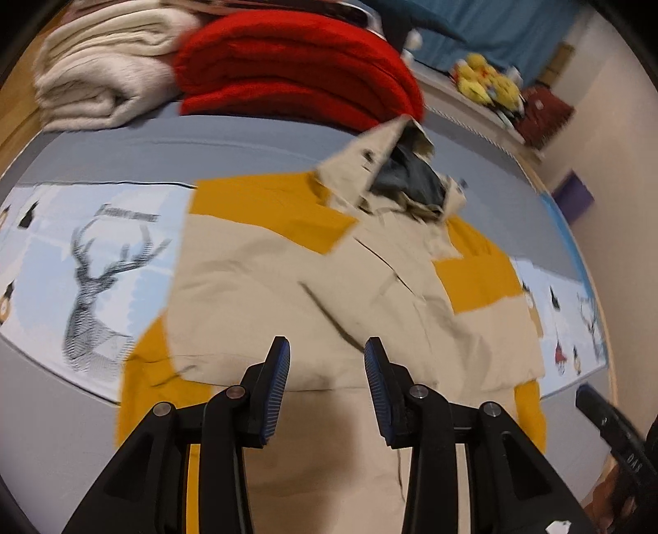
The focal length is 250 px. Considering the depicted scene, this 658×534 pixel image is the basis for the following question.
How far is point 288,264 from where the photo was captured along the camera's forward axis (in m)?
0.290

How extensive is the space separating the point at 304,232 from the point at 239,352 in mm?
161

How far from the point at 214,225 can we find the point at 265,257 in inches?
2.90

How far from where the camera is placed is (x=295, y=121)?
48.7 cm

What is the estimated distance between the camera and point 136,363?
0.615 ft

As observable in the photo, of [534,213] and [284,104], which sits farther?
[534,213]

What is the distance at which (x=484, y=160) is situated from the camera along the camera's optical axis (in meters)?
0.722

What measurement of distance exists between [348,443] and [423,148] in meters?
0.577

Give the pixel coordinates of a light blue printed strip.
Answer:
(82, 263)

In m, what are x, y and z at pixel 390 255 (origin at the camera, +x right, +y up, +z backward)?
(0.086, 0.030, -0.337)

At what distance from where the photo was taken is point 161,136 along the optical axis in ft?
1.219

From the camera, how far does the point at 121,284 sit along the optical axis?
0.766 feet

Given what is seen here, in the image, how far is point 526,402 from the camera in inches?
11.04

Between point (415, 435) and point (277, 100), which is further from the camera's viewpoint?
point (277, 100)

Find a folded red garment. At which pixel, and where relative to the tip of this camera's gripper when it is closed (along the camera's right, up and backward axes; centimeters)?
[296, 69], offset (-6.0, 44.7, -23.7)

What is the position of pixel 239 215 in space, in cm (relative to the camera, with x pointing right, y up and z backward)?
(-10.6, 7.5, -28.4)

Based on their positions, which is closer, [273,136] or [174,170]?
[174,170]

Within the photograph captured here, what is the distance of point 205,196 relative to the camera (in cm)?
29.3

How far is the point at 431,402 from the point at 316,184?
1.137 ft

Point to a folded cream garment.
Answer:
(103,69)
